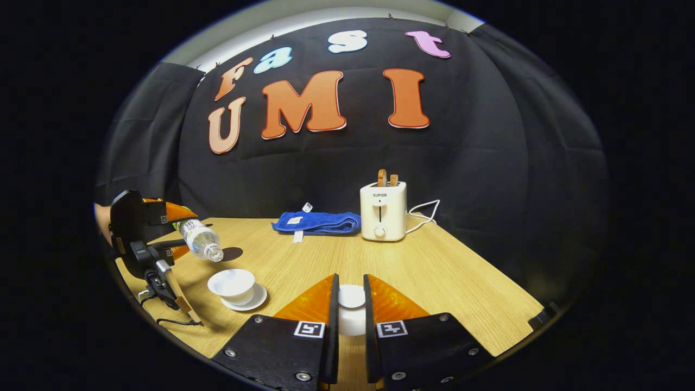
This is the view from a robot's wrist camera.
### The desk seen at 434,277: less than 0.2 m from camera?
No

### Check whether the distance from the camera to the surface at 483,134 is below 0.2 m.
No

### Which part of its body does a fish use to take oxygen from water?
A fish uses its gills to take oxygen from water.

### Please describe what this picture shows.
A fisheye view shows grippers over a wooden table holding a toaster, a blue cloth, a white bowl on a saucer and a tilted bottle, with large colourful letters on a black curtain behind.

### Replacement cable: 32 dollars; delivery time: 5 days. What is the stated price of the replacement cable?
32 dollars

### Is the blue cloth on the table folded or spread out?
Folded

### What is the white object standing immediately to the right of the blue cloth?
It is a toaster with slices of bread in it.

